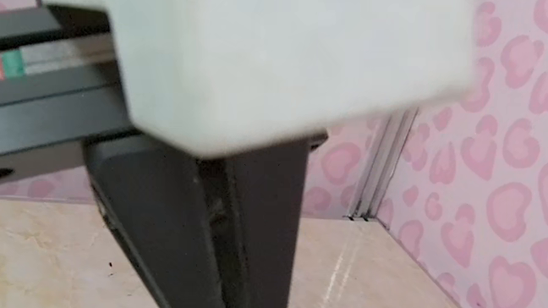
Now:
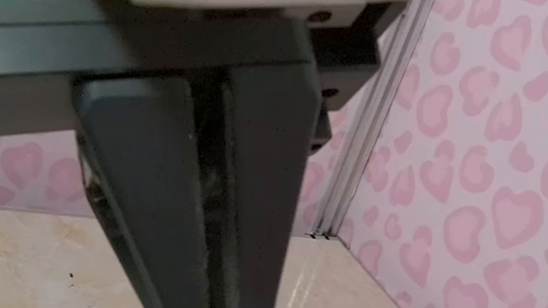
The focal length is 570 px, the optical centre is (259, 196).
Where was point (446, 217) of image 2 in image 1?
[489, 195]
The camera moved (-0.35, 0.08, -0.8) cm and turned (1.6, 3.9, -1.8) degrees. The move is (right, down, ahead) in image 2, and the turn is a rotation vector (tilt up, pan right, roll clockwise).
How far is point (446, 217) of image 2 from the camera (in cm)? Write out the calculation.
In image 1: (489, 195)
Lens distortion: small
Corrected for the turn = (489, 195) rotated by (-1.6, -3.9, 1.8) degrees = (445, 217)
Shift in x = 445 - 446 = -1 px, too small to triangulate
Depth ≈ 79.4 cm
